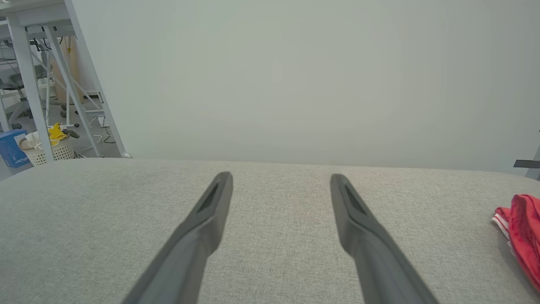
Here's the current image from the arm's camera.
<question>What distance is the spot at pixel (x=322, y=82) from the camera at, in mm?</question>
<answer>The camera is separated from the spot at pixel (x=322, y=82) by 589 mm.</answer>
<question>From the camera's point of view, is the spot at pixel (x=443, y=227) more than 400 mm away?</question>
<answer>no</answer>
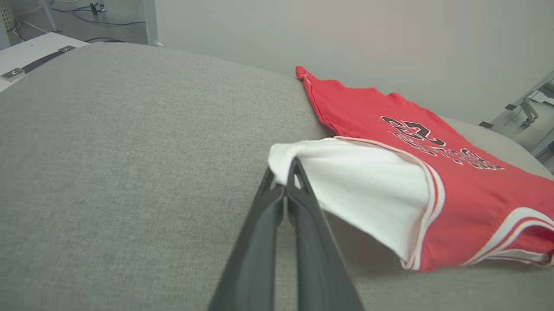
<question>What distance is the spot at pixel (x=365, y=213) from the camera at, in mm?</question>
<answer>The camera is separated from the spot at pixel (x=365, y=213) by 122 mm.</answer>
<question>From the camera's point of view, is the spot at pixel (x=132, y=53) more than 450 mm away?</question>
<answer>no</answer>
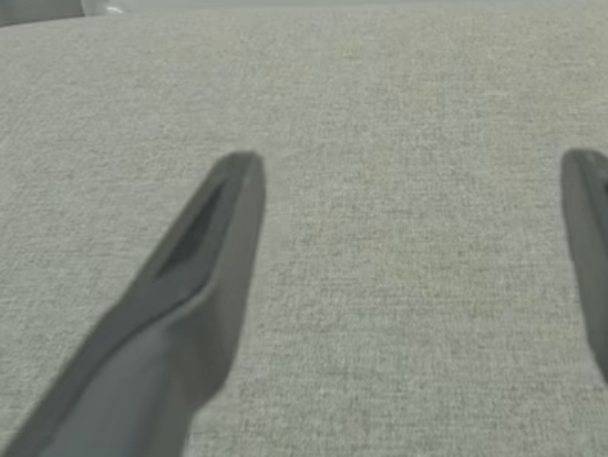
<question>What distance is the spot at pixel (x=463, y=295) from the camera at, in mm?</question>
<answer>The camera is separated from the spot at pixel (x=463, y=295) by 243 mm.</answer>
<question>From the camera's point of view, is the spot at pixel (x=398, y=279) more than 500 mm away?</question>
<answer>no</answer>
